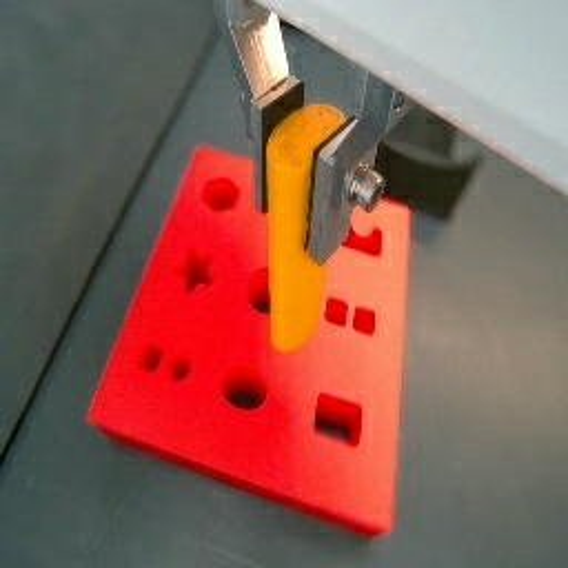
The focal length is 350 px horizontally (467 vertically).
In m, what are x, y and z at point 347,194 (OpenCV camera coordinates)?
(0.023, -0.022, 0.112)

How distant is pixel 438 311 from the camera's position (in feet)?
1.198

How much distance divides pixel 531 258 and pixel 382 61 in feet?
1.400

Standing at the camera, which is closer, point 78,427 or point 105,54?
point 78,427

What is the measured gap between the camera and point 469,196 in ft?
1.419

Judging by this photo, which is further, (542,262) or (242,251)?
(542,262)

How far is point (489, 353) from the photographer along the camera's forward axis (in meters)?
0.349

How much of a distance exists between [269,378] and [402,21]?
23.2 centimetres

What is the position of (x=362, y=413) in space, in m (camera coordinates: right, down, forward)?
(0.066, 0.074, 0.269)

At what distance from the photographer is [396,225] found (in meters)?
0.344

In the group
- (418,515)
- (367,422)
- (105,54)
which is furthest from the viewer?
(105,54)

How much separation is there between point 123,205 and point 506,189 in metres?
0.472

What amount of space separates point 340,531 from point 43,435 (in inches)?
10.22

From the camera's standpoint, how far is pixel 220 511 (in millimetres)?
282

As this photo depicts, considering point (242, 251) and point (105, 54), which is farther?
point (105, 54)

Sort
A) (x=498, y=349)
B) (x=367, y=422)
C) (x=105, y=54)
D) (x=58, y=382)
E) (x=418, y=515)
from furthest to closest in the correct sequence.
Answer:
1. (x=105, y=54)
2. (x=498, y=349)
3. (x=58, y=382)
4. (x=418, y=515)
5. (x=367, y=422)

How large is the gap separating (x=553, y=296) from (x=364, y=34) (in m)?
0.423

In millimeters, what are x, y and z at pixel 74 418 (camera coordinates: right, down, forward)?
(-179, 87, 304)

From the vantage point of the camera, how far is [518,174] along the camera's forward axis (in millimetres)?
452

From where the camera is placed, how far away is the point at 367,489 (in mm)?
248

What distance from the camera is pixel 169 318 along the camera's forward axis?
0.962ft

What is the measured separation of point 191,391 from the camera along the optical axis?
270 mm

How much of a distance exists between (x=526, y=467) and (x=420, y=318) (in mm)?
133
